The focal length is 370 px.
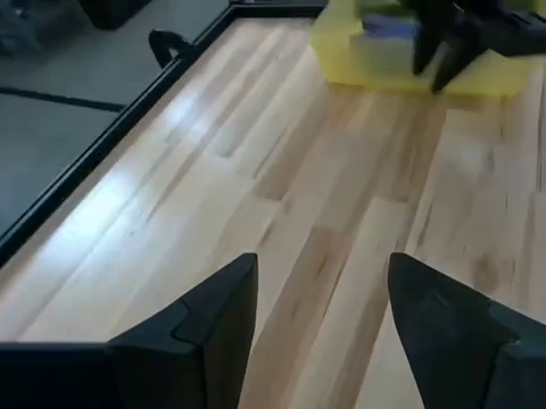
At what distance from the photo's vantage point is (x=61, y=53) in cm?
314.4

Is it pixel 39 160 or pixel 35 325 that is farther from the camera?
pixel 39 160

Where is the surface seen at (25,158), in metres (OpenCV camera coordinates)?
(-1.473, -0.275, 2.271)

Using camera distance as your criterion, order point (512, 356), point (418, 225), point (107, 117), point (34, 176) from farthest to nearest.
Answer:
point (107, 117)
point (34, 176)
point (418, 225)
point (512, 356)

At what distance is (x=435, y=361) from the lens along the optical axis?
0.078m

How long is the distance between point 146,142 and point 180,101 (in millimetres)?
89

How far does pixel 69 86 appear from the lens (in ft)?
8.979

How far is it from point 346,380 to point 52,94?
308.5 centimetres

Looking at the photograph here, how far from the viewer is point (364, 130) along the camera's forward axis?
0.420m

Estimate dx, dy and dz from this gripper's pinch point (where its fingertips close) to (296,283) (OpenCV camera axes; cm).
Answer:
(0.4, 4.9, 21.3)

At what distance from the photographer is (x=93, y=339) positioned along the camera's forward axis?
1.116 feet

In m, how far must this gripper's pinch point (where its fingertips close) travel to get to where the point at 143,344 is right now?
0.062

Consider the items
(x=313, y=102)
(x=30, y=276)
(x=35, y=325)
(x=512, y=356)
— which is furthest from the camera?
(x=313, y=102)

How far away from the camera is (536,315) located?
25.5 cm

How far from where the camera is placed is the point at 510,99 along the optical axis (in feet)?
1.282

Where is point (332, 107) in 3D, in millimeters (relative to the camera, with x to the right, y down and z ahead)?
(75, -122, 459)

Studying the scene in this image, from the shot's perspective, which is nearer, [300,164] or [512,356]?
[512,356]

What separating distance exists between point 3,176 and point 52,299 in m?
2.270

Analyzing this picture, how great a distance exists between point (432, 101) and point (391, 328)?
10.90 inches

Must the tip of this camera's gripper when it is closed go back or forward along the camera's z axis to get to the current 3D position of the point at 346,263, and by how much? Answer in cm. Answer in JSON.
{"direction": "forward", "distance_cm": 21.3}

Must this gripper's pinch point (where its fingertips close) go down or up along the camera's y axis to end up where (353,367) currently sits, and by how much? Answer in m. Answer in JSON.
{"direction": "down", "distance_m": 0.100}

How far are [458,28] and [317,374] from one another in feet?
1.035

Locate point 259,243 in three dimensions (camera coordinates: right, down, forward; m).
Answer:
(-0.012, 0.038, 0.358)

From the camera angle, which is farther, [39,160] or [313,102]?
[39,160]

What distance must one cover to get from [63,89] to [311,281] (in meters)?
3.005

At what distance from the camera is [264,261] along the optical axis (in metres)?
0.345

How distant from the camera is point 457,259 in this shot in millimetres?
296
